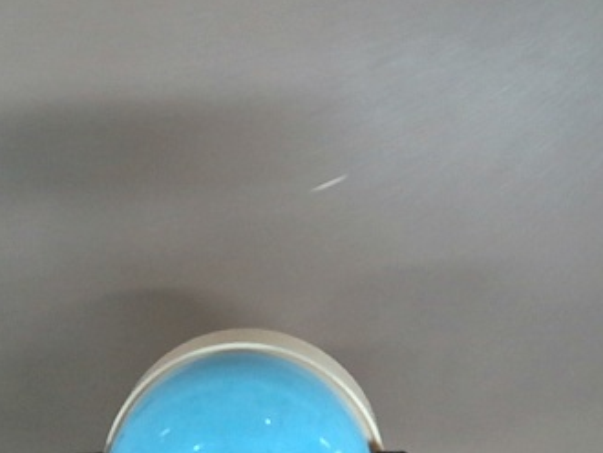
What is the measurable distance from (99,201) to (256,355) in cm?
10.6

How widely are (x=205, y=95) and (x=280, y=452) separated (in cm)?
13.1

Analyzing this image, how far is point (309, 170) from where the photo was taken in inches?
9.11

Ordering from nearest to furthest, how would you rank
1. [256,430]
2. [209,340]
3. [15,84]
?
[256,430] < [209,340] < [15,84]

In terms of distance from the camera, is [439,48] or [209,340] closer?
[209,340]

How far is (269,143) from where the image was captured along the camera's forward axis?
230mm

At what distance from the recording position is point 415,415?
0.24 meters

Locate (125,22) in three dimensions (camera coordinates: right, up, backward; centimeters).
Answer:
(-5.6, 6.5, -22.3)

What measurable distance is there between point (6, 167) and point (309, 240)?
0.10m

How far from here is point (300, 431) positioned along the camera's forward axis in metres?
0.13

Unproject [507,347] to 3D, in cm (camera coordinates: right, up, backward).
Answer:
(7.0, -4.1, -24.1)

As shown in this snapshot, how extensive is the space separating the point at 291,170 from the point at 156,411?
0.363 ft

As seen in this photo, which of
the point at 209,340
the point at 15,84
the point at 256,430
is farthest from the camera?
the point at 15,84

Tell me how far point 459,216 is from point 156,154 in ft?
0.33

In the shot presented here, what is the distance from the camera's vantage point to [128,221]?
23.2 cm

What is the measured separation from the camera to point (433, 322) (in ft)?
0.79

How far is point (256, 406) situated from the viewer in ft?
0.44

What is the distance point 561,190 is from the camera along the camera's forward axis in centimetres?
23.4

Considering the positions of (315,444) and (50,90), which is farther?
(50,90)

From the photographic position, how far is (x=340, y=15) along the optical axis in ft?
0.74

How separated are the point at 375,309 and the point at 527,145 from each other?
0.07m

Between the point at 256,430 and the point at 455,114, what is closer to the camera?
the point at 256,430

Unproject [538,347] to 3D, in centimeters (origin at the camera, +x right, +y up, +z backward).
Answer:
(8.0, -4.1, -24.1)
